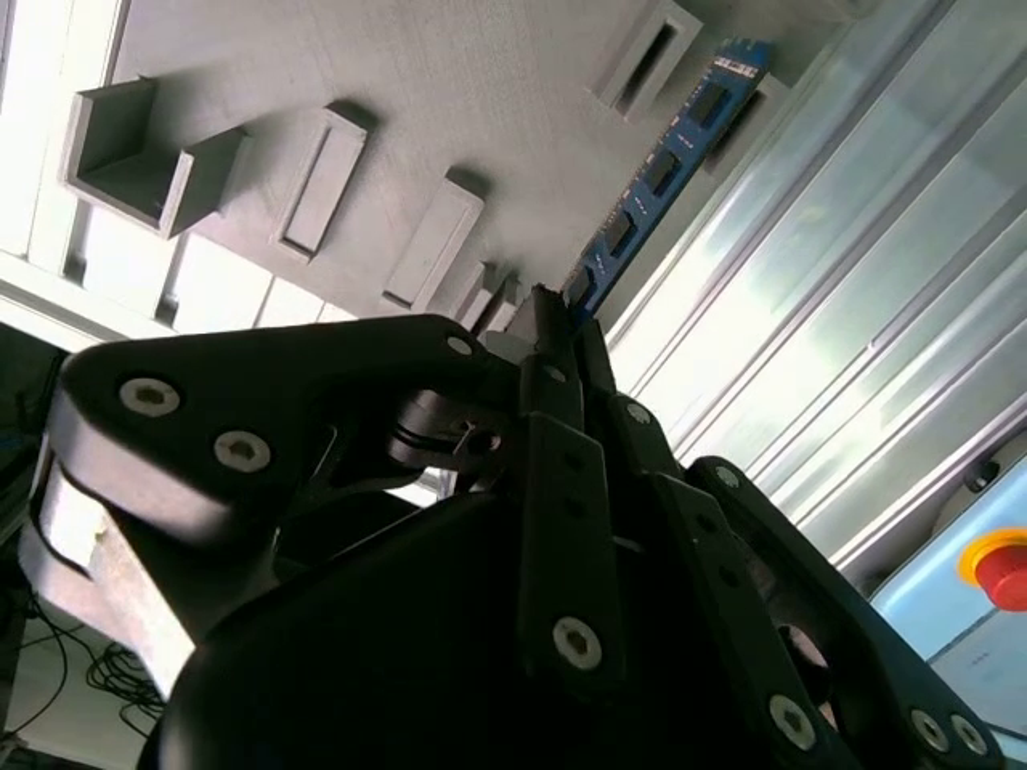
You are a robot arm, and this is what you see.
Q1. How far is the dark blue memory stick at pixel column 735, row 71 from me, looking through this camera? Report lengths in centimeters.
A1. 13.7 cm, roughly.

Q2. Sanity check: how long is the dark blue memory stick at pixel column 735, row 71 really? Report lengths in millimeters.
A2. I'd say 72 mm.

